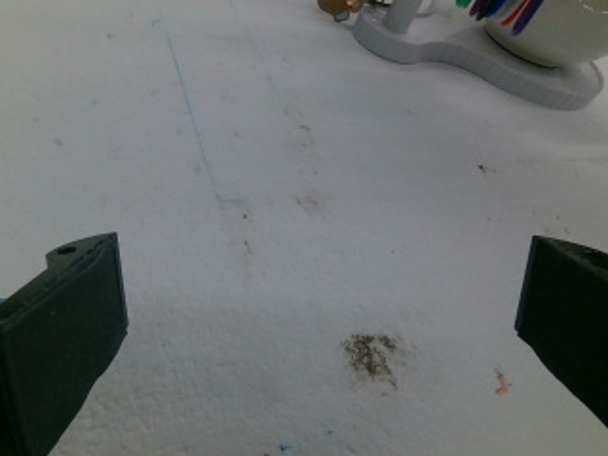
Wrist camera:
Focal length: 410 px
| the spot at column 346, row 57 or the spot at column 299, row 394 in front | spot at column 299, row 394 |
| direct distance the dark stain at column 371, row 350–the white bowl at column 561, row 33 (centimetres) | 30 |
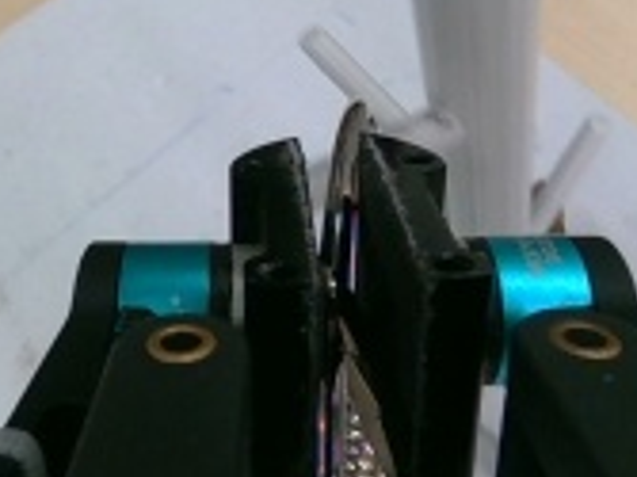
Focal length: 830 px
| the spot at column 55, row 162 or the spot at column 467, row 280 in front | spot at column 467, row 280 |
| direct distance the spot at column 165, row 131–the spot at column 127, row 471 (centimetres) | 36 |
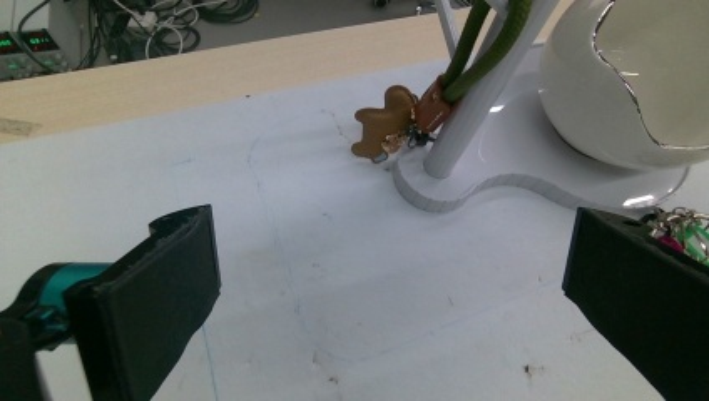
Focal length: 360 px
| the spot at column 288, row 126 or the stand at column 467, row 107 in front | stand at column 467, row 107 |
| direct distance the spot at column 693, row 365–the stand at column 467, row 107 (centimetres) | 15 |
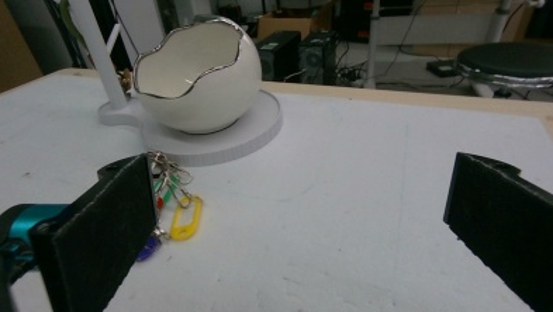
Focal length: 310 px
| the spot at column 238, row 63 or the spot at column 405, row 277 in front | spot at column 405, row 277 |
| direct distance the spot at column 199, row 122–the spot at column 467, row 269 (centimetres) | 24 |
